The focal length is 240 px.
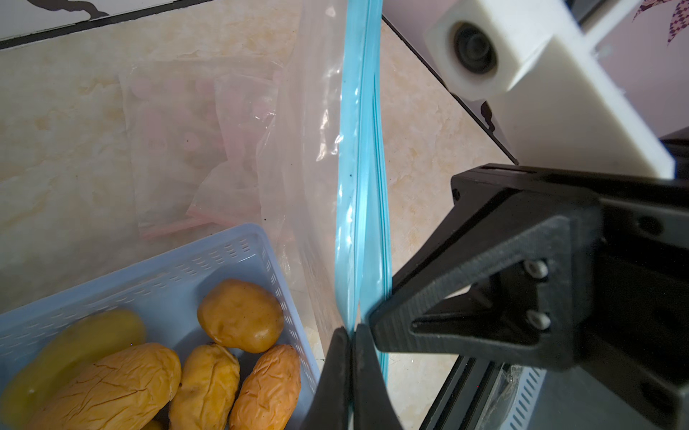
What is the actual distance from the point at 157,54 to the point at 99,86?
92 mm

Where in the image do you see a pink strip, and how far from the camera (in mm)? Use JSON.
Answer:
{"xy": [179, 226], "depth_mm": 298}

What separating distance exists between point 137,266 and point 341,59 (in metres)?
0.245

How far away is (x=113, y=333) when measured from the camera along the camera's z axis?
8.64 inches

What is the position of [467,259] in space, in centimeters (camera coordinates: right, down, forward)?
(4.4, 1.8, 8.9)

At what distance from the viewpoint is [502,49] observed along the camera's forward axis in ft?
0.240

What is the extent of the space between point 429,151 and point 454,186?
1.243 feet

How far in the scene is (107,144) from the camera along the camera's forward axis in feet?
1.011

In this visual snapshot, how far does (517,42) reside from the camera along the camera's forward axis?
0.071 metres

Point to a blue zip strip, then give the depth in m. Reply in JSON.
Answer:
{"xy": [359, 186], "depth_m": 0.079}

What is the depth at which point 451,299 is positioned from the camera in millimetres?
117

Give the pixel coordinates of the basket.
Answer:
[168,275]

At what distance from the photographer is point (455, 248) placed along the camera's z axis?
0.319ft

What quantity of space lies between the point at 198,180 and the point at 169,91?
5.69 inches

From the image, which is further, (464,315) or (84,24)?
(84,24)

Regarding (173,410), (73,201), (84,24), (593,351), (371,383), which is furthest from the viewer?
(84,24)

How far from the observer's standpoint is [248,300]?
0.255 metres

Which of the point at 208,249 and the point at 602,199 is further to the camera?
the point at 208,249

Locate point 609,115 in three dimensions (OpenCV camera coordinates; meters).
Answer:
(0.081, -0.026, 0.075)

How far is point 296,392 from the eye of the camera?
0.250m
